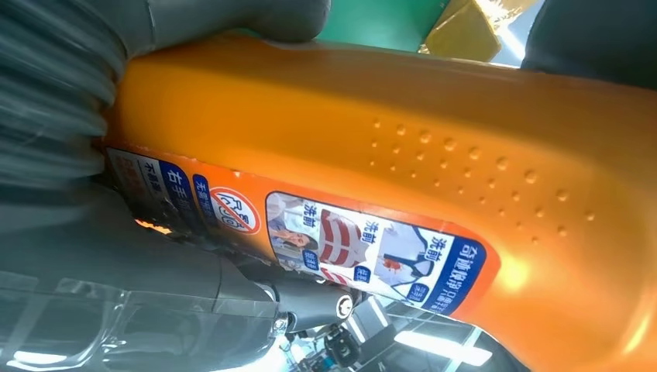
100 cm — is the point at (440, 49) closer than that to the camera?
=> Yep
